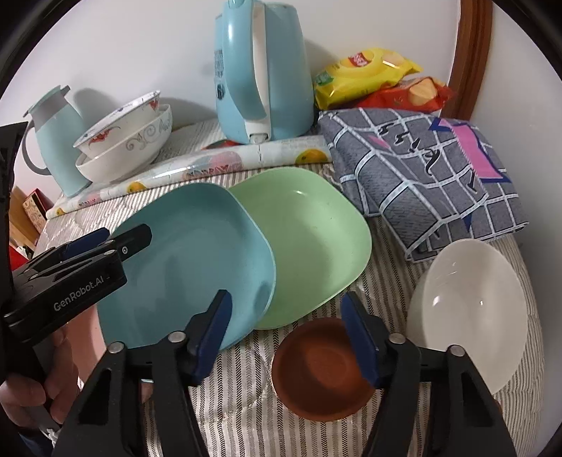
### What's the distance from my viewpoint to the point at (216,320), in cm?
About 8.5 centimetres.

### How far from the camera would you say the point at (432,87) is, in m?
The depth is 0.194 metres.

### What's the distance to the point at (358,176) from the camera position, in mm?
Its depth is about 187 millimetres.

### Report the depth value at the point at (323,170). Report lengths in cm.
The camera is 25.8 centimetres from the point at (323,170).

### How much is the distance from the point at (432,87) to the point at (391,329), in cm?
It comes to 29.9 centimetres.

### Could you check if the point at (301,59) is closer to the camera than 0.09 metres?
Nope

